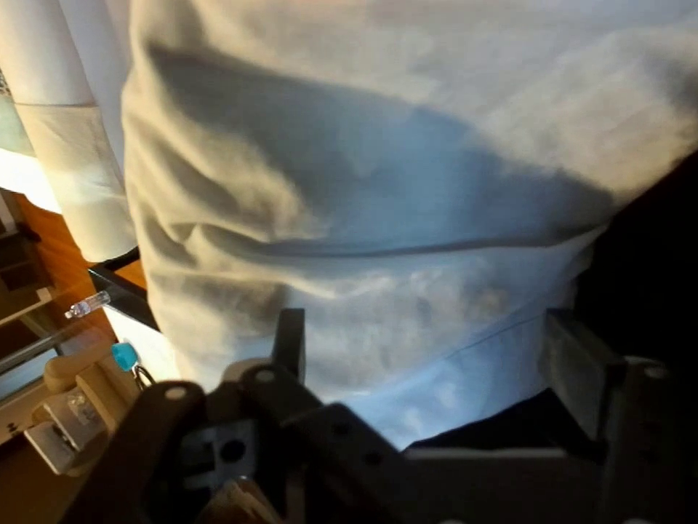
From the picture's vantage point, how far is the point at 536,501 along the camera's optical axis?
0.086m

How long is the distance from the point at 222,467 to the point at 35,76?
1623 millimetres

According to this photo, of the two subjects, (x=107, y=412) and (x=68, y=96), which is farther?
(x=107, y=412)

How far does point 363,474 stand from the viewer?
3.23 inches

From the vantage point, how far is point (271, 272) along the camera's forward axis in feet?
0.535

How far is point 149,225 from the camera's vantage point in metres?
0.161

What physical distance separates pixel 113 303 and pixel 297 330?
2.827m

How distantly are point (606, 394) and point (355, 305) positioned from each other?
0.077 m

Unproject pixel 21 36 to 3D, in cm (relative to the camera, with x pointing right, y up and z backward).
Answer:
(-84.9, 58.4, -135.1)

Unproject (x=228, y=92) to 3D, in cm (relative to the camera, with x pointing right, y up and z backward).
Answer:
(-3.1, 4.3, -13.5)

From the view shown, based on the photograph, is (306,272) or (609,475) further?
(306,272)

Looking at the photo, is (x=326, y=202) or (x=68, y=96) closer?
(x=326, y=202)

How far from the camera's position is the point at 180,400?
10.8 centimetres

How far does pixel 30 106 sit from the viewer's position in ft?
4.674

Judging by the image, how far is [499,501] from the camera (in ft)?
0.281

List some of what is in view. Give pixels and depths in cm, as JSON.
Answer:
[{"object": "creased cloth", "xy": [367, 174], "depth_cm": 15.3}]

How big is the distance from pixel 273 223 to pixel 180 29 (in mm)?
56

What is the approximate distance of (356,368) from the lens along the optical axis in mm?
190
